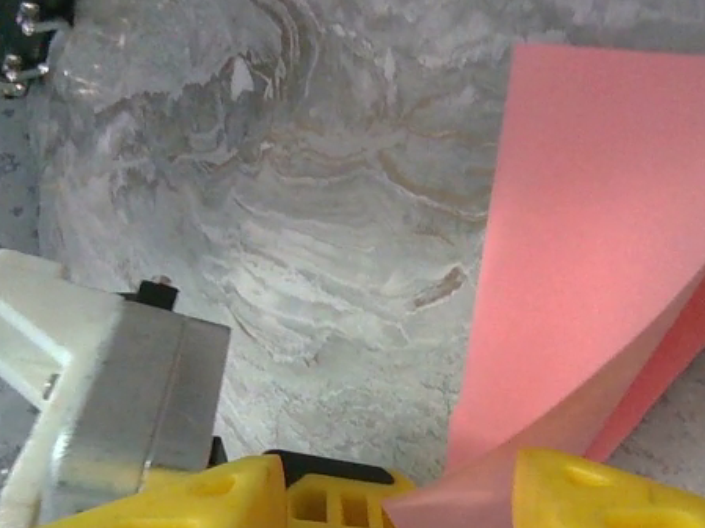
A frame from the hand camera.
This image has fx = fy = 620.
The depth of the paper seen at column 627, row 186 is 12.7 cm.
From the point at column 470, row 95 to the paper seen at column 627, row 186 it is 5.4 cm.
Between the point at column 250, row 47 and the point at column 215, row 187, the distance is 7.3 cm.
